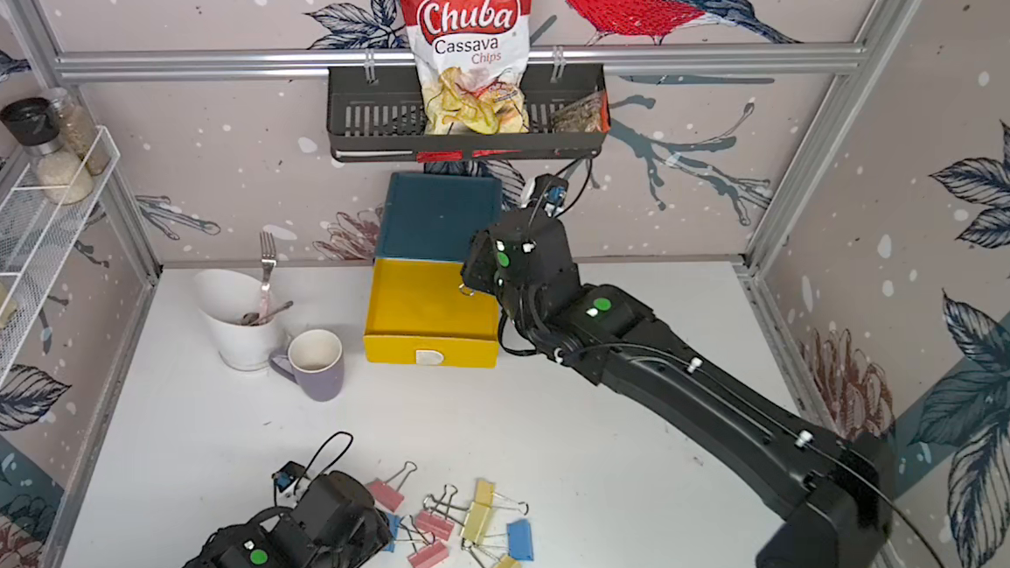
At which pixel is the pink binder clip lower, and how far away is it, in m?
(421, 559), 0.858 m
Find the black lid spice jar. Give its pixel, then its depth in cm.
(62, 176), 84.2 cm
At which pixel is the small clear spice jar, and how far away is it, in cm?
(80, 136), 86.9 cm
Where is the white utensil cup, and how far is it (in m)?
(230, 302), 1.053 m
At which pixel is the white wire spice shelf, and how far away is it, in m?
(33, 212), 0.865 m
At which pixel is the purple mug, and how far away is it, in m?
(315, 357), 1.015 m
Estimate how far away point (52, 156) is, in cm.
83.5
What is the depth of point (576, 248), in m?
1.253
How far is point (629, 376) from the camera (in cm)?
54.3
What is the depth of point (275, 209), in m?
1.189
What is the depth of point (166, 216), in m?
1.201
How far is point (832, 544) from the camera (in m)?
0.435
